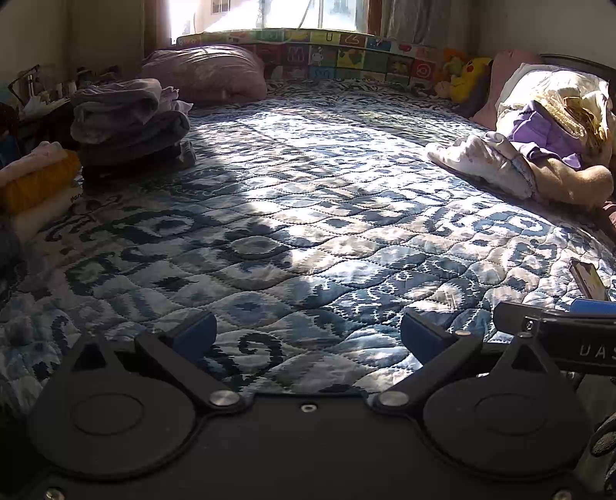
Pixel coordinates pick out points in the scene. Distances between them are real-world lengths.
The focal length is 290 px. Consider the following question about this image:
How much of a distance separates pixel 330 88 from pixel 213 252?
61.55 inches

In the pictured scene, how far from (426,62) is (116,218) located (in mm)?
1934

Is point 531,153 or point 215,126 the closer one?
point 531,153

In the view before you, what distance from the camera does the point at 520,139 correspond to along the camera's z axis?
617 millimetres

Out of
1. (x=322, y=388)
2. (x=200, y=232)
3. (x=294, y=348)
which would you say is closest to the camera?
(x=322, y=388)

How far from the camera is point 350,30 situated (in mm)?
1436

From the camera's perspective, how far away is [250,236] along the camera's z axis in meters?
0.35

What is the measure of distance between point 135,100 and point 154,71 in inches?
34.41

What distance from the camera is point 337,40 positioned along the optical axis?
1.40m

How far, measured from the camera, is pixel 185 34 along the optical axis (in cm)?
127.7

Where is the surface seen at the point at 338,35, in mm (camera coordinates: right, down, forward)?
(172, -1279, 1374)

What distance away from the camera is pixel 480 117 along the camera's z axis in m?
1.19

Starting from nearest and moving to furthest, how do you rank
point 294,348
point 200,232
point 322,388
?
1. point 322,388
2. point 294,348
3. point 200,232

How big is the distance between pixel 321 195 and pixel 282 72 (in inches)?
59.11

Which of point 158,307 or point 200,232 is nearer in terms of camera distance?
point 158,307

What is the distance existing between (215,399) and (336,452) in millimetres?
30

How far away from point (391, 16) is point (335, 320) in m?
1.88

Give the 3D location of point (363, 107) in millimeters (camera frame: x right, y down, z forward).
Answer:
(241, -634, 1169)

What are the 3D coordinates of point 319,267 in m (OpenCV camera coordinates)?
(0.011, 0.021, 0.312)

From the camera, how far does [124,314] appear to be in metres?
0.24

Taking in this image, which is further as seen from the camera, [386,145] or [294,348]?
[386,145]

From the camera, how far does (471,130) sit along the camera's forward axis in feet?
3.36

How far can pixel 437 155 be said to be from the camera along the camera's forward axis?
0.59 m
